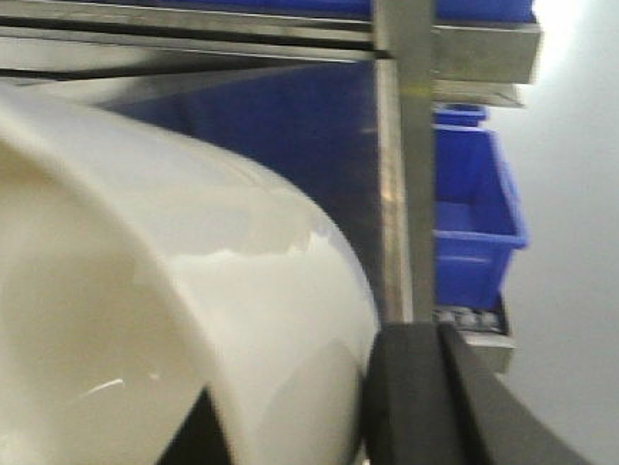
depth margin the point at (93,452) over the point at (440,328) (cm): 5.4
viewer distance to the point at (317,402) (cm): 9.7
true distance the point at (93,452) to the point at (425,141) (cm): 64.4
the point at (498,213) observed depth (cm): 118.2
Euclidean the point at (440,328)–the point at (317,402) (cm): 3.1
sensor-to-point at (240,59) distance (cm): 75.9
